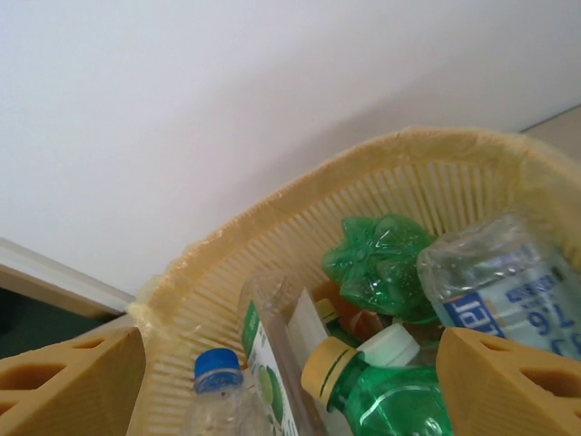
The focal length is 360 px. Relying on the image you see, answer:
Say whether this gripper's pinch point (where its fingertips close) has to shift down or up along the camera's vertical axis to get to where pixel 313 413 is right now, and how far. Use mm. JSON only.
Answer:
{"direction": "down", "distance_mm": 68}

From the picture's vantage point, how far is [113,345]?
8.0 cm

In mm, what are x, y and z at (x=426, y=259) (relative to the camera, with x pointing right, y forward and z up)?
(64, 166, -20)

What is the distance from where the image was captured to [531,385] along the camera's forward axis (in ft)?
0.206

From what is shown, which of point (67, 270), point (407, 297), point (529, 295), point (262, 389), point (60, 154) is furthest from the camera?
point (67, 270)

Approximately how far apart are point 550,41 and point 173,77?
0.426 m

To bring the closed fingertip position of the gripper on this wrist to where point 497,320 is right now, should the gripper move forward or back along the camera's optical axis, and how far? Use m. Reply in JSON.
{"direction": "forward", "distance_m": 0.048}

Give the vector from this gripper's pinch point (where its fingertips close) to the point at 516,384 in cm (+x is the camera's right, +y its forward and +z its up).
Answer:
(4.0, -3.1, 0.4)

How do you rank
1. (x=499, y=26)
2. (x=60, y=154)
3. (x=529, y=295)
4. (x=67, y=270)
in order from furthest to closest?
(x=67, y=270)
(x=60, y=154)
(x=499, y=26)
(x=529, y=295)

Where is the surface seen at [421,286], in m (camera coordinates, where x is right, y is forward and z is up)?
(0.069, 0.184, -0.036)

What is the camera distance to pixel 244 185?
20.37 inches

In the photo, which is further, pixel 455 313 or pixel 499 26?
pixel 499 26

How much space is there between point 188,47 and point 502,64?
0.360 meters

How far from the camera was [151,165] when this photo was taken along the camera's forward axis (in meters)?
0.468

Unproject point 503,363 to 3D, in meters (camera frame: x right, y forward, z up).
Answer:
(0.043, 0.071, -0.029)

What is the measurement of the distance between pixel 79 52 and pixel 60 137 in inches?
4.57

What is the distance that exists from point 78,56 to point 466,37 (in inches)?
16.05

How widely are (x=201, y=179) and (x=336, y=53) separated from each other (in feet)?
0.794

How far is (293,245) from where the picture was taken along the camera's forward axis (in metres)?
0.255

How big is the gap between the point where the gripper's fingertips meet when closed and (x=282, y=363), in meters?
0.121

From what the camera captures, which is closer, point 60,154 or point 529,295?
point 529,295

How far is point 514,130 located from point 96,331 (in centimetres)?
82.3

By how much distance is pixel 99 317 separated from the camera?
73.8 cm

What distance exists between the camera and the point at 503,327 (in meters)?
0.141

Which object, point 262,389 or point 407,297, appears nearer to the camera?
point 407,297

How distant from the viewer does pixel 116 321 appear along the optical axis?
71.4 centimetres

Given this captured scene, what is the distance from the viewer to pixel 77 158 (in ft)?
1.457
